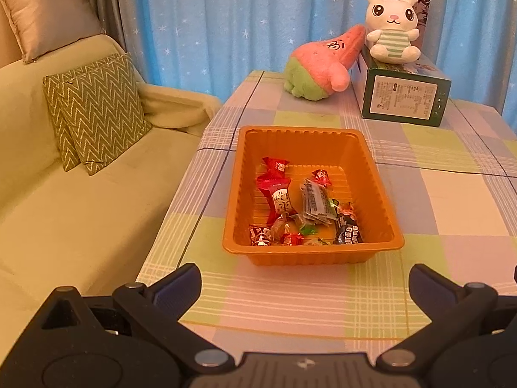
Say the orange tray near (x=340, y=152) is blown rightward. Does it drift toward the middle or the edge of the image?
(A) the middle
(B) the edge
(B)
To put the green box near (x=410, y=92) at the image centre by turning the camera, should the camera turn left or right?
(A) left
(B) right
(B)
